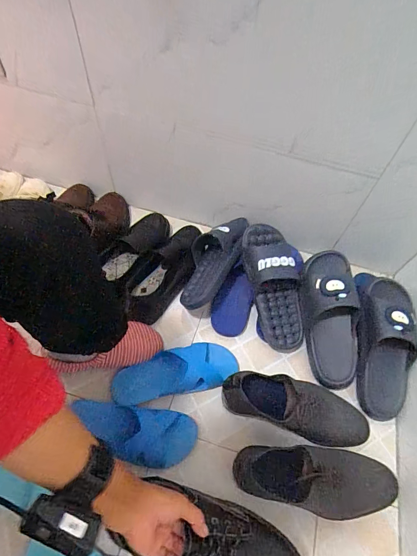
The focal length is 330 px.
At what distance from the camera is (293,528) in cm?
57.5

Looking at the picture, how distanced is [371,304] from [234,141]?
438 millimetres

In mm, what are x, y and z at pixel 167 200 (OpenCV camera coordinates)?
(-125, -239, 992)

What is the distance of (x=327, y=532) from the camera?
56.4 cm

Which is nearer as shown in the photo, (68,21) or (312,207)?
(68,21)

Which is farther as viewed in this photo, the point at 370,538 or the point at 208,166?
the point at 208,166

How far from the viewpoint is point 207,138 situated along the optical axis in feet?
2.410

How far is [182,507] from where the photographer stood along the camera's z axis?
1.424ft

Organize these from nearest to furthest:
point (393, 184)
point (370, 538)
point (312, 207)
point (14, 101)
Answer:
point (370, 538) → point (393, 184) → point (312, 207) → point (14, 101)

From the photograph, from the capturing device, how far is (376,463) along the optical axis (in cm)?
62.0

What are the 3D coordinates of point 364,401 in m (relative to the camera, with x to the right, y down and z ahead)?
(0.314, 0.247, 0.664)

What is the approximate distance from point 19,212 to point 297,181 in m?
0.561

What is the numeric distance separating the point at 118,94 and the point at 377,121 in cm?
57.4

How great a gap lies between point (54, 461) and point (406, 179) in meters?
0.719

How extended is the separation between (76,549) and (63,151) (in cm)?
97.3

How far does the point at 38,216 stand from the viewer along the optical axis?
0.603 m

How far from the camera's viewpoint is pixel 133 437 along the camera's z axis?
2.047ft

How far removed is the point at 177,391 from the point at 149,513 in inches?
10.43

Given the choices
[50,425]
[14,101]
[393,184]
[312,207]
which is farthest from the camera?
[14,101]

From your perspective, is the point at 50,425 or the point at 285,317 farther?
the point at 285,317

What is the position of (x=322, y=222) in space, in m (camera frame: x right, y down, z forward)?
(0.275, -0.136, 0.776)

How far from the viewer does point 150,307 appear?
75.1cm

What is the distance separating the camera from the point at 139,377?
2.191ft
